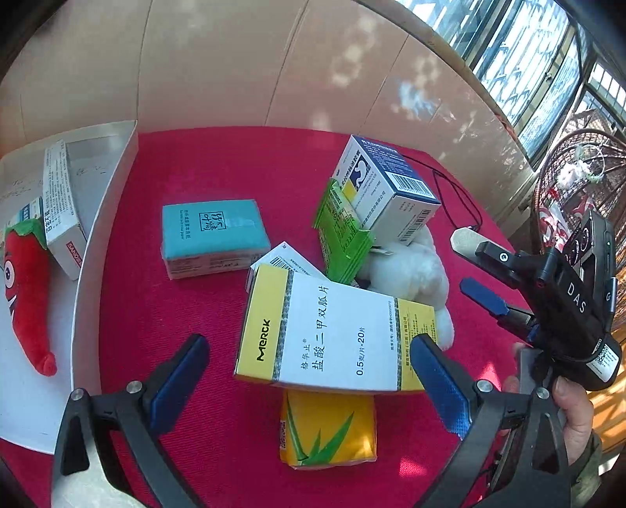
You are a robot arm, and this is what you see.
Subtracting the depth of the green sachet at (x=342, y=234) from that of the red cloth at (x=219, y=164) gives 0.081 metres.
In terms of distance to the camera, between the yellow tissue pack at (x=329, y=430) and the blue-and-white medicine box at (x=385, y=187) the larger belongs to the blue-and-white medicine box.
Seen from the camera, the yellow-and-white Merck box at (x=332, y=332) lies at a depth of 0.110 metres.
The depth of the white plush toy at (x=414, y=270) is 0.150 metres.
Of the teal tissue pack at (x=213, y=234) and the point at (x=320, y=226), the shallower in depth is the teal tissue pack at (x=213, y=234).
